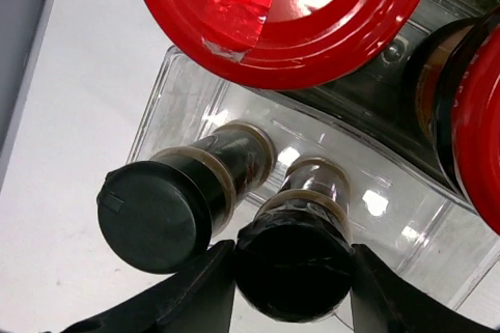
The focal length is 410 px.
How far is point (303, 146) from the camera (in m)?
0.230
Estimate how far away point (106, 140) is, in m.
0.243
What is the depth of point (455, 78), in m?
0.093
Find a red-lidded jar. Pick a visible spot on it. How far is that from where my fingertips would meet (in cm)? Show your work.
Where the fingertips would meet: pixel (293, 250), depth ≈ 14.9 cm
Red-lidded jar: pixel (270, 19), depth ≈ 8.3 cm
Forward = object depth - fingertip depth = 8.3 - 14.9 = -6.6 cm
Right of the fingertips ≈ -0.2 cm
Down from the fingertips ≈ -5.5 cm
Distance = √(forward² + right² + down²) = √((-6.6)² + (-0.2)² + (-5.5)²) = 8.6 cm
